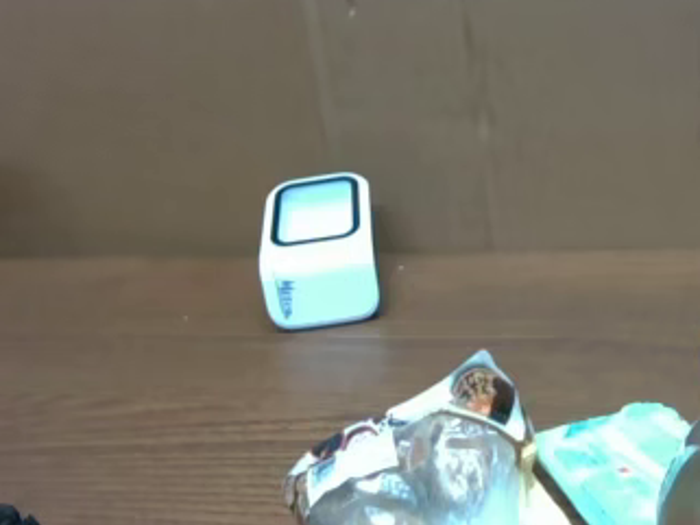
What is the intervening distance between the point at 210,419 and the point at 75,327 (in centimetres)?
24.0

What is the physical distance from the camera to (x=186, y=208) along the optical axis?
0.760 m

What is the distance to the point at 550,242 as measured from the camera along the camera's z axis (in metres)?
0.614

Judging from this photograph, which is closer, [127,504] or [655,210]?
[127,504]

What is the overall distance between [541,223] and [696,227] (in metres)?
0.127

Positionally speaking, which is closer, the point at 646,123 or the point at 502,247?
the point at 646,123

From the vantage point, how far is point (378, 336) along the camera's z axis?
52.8 cm

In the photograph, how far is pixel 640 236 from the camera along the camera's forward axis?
581 mm

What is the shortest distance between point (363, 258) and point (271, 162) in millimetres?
203

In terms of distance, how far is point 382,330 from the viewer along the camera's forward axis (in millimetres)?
535

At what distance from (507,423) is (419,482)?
0.056m

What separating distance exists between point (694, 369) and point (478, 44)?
30.5cm

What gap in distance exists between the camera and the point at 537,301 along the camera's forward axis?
532 mm

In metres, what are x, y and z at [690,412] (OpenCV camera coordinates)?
(0.189, 0.084, 0.376)

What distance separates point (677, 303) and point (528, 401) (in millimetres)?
155

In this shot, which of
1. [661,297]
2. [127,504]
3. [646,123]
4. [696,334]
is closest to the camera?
[127,504]

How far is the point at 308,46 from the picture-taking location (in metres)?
0.629

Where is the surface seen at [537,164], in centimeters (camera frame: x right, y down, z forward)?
(15.9, -8.3, 59.0)

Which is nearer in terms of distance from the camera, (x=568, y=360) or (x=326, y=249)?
(x=568, y=360)

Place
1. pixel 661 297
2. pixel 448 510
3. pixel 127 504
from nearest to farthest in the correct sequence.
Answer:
pixel 448 510 → pixel 127 504 → pixel 661 297

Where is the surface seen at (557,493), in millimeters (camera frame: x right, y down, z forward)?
(100, 112, 331)

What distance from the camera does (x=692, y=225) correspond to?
560mm

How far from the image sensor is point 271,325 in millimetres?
578
